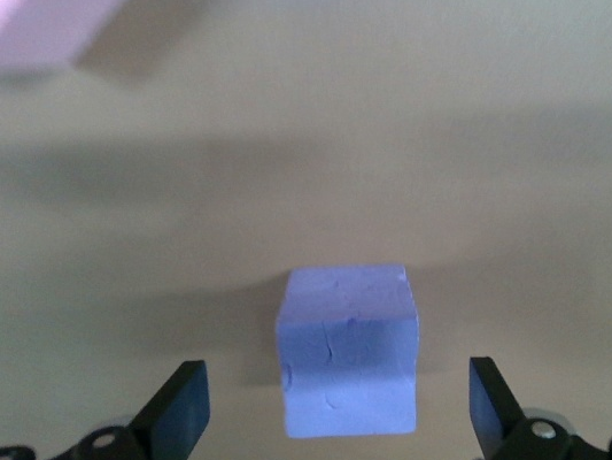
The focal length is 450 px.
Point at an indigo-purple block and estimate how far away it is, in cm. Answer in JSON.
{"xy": [348, 320], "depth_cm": 17.5}
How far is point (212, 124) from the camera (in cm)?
20.9
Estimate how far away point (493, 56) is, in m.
0.206
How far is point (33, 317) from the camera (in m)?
0.237
